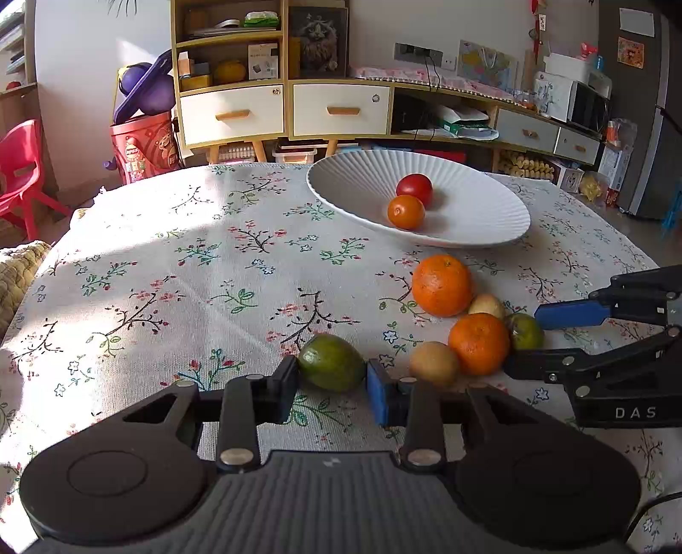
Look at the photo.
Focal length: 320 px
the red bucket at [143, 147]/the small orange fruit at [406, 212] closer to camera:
The small orange fruit
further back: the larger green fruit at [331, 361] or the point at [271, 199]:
The point at [271, 199]
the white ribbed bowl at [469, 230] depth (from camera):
26.7 centimetres
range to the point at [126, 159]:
91.4 centimetres
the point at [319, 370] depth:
14.3 centimetres
